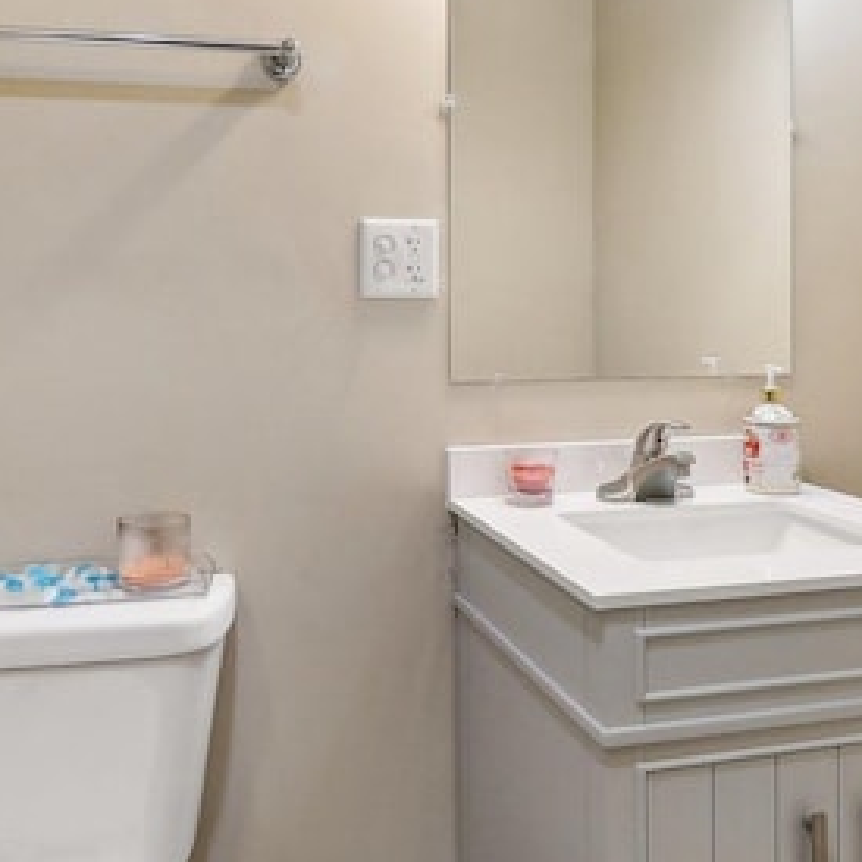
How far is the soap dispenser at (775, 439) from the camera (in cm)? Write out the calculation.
Edge pixels: (772, 367), (772, 494)
Real size ≈ 19.8 cm
Size in pixels = 494 − 367 = 127 px
Focal length ≈ 910 px
Depth = focal length × real size / size in pixels = 910 × 19.8 / 127 = 141.9 cm
